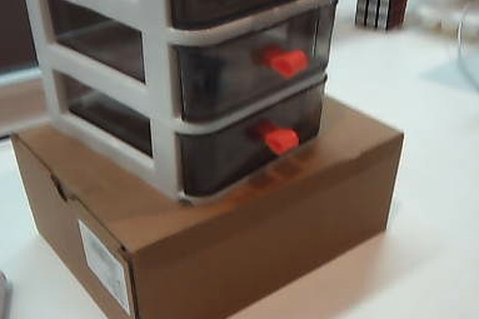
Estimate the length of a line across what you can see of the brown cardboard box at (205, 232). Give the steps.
Real size ≈ 26.5 cm
Edges: (53, 248), (387, 214)
Apparent size = √((387 - 53)² + (248 - 214)²) = 336 px
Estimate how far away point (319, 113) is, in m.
0.410
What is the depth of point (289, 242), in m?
0.402
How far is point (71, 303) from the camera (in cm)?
40.6
